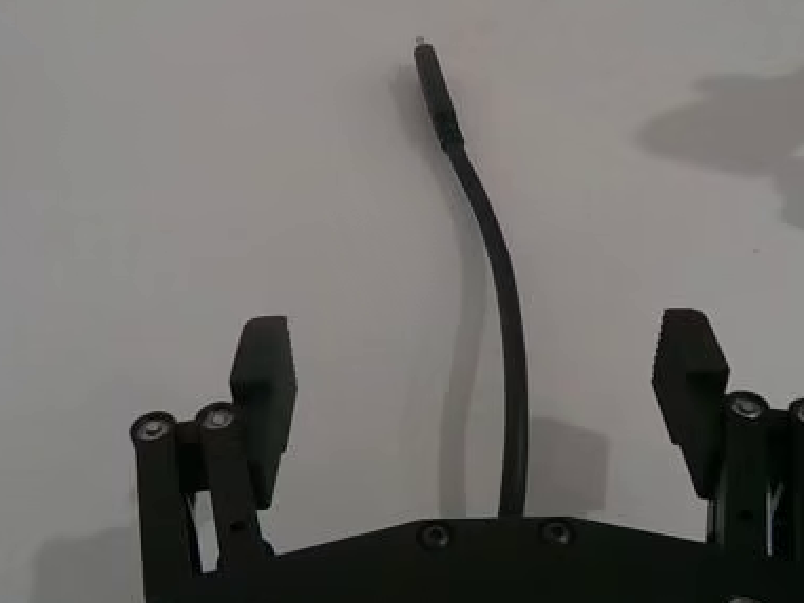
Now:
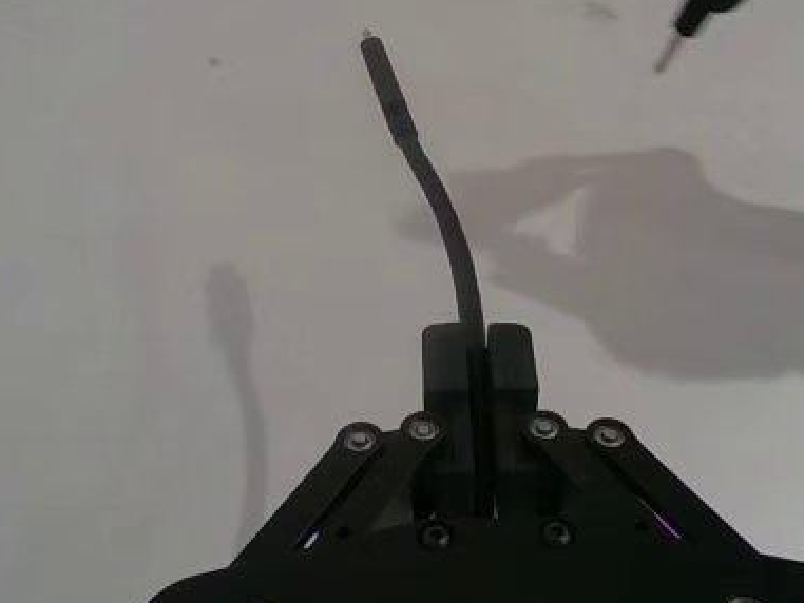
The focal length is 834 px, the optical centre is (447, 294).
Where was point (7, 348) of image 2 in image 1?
[117, 235]
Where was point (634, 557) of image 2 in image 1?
on the gripper
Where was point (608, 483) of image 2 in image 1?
on the gripper
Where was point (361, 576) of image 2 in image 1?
on the gripper
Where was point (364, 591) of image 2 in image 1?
on the gripper
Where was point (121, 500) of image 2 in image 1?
hidden
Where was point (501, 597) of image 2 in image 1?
on the gripper
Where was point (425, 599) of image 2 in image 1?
on the gripper
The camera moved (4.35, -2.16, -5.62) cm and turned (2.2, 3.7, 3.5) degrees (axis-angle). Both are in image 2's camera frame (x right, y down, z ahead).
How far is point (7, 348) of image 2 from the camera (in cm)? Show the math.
Same point in image 1: (117, 235)
Lens distortion: small
With the camera's turn undone = (117, 235) rotated by (-2.2, -3.7, -3.5) degrees = (51, 288)
Shift in y = 288 − 348 = -60 px
Pixels from centre = 288 − 294 = -6 px
Depth = (focal length × move down − pixels from centre × move ahead) / shift = (834 × (-2.16) − (-6) × (-5.62)) / (-60) = (-1801.44 − 33.72) / (-60) = -1835.16 / (-60) = 30.6 cm
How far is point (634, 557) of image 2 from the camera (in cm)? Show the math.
Same point in image 1: it moves with the camera, so can't triangulate
Estimated depth ≈ 10.7 cm
